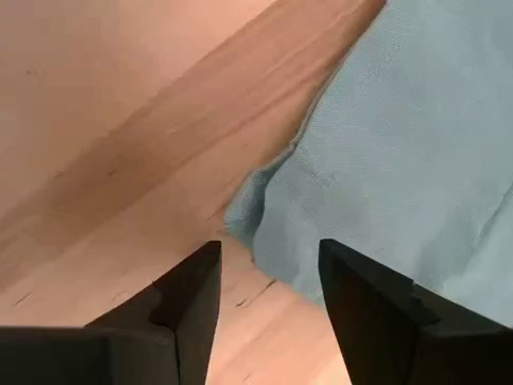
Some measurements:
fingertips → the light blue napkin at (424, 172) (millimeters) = 73
